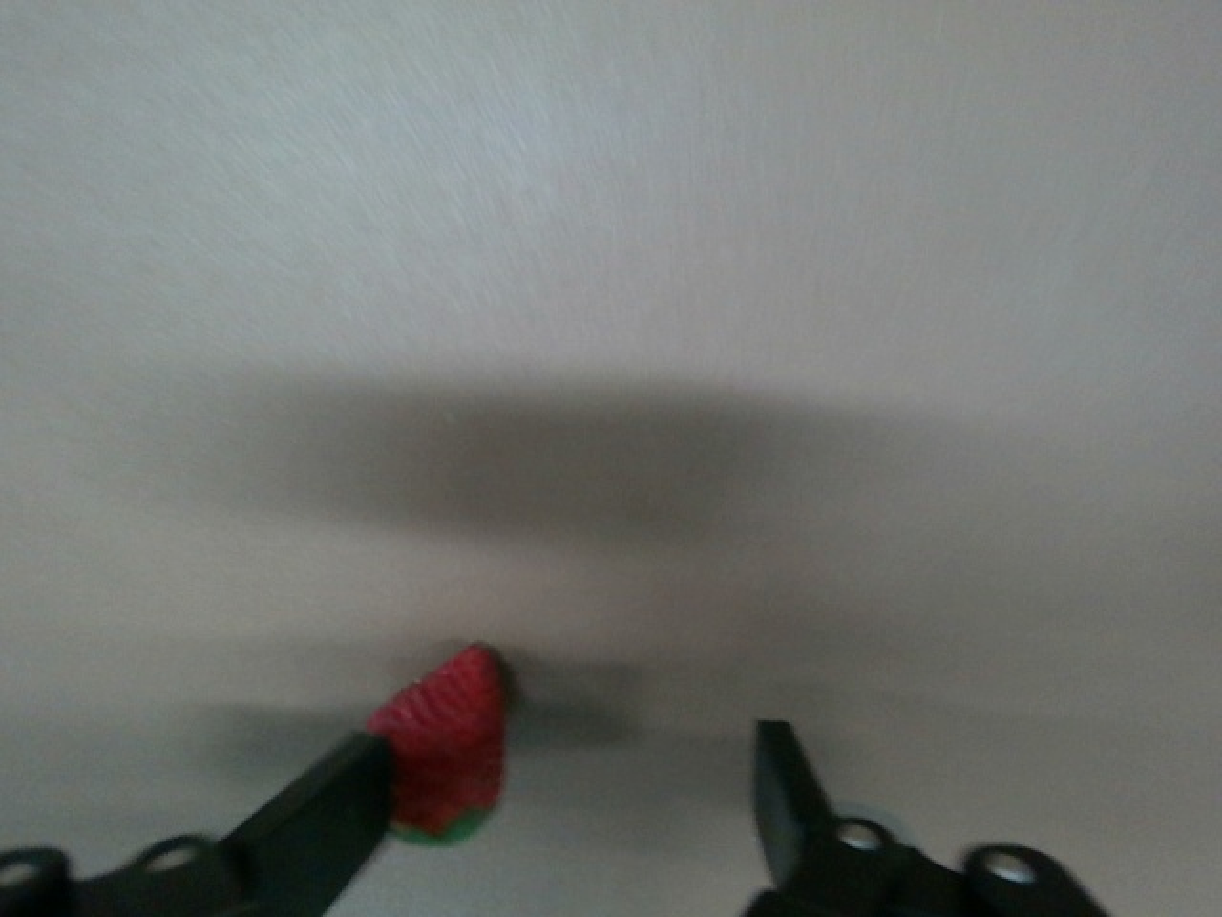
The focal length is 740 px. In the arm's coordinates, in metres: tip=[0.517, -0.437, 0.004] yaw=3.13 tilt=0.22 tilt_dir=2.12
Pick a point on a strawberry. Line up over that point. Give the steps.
Strawberry: at (443, 749)
Where the gripper would land: (568, 727)
Error right in the picture ≈ -0.024 m
Error up in the picture ≈ 0.015 m, after correcting for the viewing angle (in raw pixels, the point is below the landing spot)
Picture right, in the arm's axes = (cos(yaw), sin(yaw)) = (cos(3.13), sin(3.13)) = (-1.000, 0.012)
Picture up, in the arm's axes = (-sin(yaw), cos(yaw)) = (-0.012, -1.000)
Move = error right × picture right + error up × picture up = -0.024 × (-1.000, 0.012) + 0.015 × (-0.012, -1.000) = (0.024, -0.015) m
Goal = tip + move = (0.517, -0.437) + (0.024, -0.015) = (0.541, -0.452) m
Distance to move = √(0.024² + (-0.015)²) = 0.028 m
Lined up before the move (within 0.02 m)? 0.028 ≥ 0.02, so no
